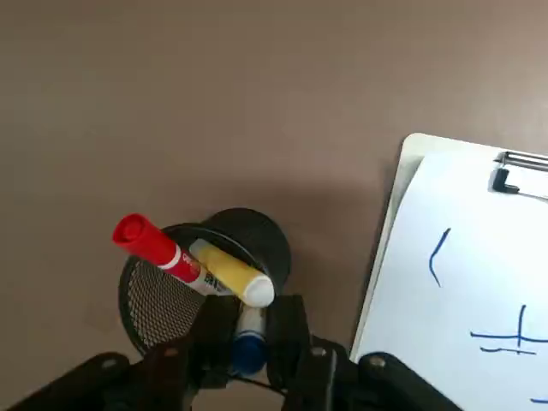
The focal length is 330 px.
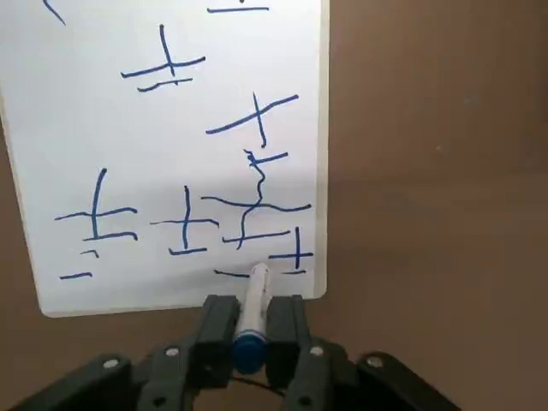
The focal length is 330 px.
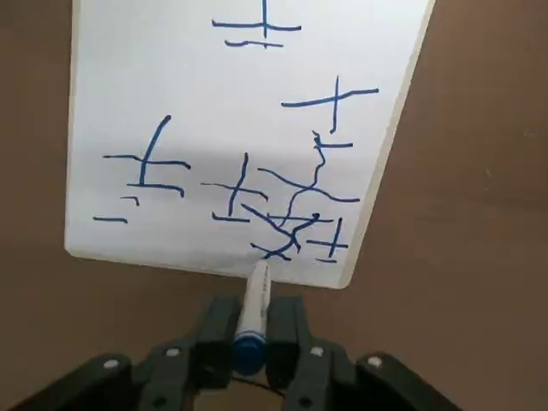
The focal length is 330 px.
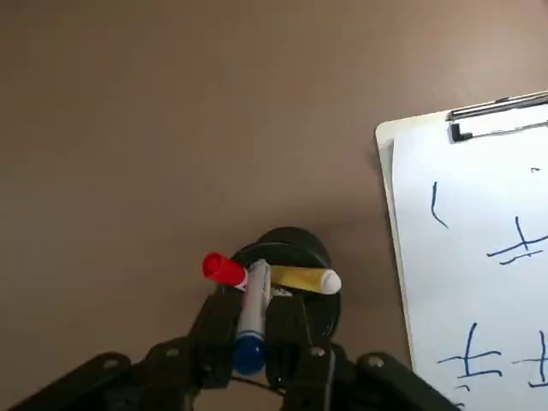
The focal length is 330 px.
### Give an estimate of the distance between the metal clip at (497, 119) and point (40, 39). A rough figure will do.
18 in

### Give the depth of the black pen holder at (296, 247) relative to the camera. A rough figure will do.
9 in

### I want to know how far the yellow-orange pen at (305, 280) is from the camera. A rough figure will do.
8 in

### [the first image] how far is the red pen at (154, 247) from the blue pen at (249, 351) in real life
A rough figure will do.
3 in

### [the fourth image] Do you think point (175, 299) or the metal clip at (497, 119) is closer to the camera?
The metal clip at (497, 119)

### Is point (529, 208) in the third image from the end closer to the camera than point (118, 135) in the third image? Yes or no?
No

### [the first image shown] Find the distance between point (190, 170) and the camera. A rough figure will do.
11 in

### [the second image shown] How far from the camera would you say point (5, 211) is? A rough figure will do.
9 in

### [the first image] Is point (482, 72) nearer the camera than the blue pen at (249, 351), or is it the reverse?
The blue pen at (249, 351)

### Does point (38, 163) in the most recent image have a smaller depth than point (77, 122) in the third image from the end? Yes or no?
No

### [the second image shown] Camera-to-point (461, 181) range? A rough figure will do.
11 in

